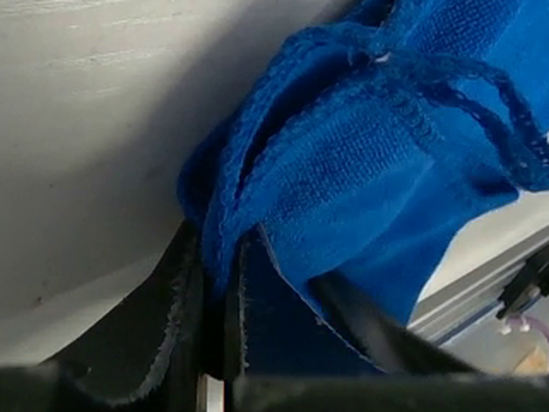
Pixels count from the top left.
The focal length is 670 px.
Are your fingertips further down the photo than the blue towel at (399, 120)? Yes.
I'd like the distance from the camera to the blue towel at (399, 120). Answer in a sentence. In camera coordinates, the blue towel at (399, 120) has a depth of 145 mm.
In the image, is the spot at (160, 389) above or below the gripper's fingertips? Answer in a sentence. In the image, the spot at (160, 389) is below the gripper's fingertips.
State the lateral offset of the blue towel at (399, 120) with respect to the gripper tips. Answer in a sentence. The lateral offset of the blue towel at (399, 120) from the gripper fingertips is 38 mm right.
